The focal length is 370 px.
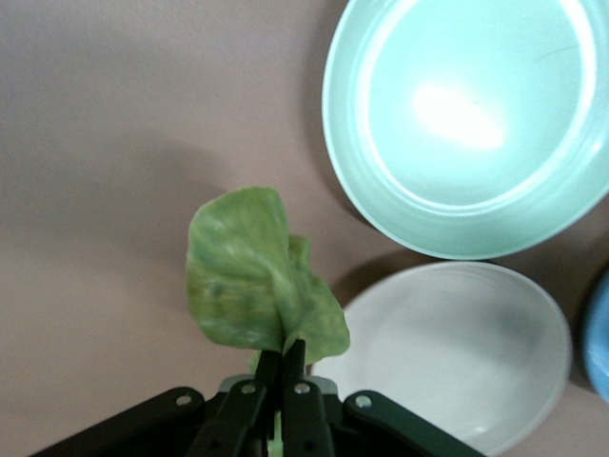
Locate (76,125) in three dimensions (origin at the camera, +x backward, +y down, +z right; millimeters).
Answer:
(-226, -67, -143)

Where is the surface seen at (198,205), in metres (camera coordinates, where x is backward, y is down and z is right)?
(-0.248, -0.018, -0.073)

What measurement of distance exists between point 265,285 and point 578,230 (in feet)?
0.816

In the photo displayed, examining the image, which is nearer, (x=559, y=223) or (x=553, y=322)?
(x=559, y=223)

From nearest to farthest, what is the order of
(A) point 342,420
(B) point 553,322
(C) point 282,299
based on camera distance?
(A) point 342,420
(C) point 282,299
(B) point 553,322

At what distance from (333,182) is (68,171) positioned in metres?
0.172

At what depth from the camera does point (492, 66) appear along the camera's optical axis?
223mm

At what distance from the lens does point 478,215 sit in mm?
247

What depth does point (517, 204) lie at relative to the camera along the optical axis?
0.246m

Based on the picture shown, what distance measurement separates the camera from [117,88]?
22.1 centimetres

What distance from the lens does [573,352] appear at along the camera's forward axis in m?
0.304

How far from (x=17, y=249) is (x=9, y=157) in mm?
63

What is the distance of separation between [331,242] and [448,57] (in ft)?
0.450

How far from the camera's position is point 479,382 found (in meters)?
0.304

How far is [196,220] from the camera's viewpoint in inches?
6.01

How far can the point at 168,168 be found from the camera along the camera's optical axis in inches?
9.38

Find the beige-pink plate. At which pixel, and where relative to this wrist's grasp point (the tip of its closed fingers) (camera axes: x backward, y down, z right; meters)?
(467, 361), offset (-0.133, 0.042, 0.140)

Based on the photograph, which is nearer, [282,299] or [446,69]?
[282,299]

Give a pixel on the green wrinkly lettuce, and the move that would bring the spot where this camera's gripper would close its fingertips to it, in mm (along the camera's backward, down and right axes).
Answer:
(253,276), offset (17, -45, -11)
